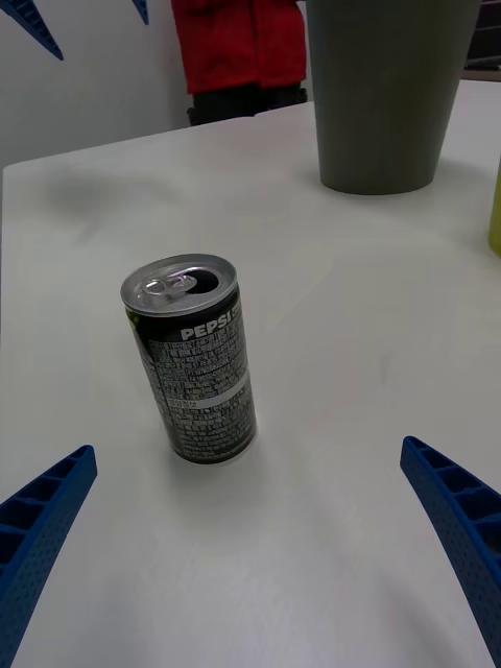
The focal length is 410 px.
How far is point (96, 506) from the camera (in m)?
0.20
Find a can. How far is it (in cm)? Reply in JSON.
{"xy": [188, 328], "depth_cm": 16.7}
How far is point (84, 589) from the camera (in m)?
0.17
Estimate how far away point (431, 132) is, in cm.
48.6
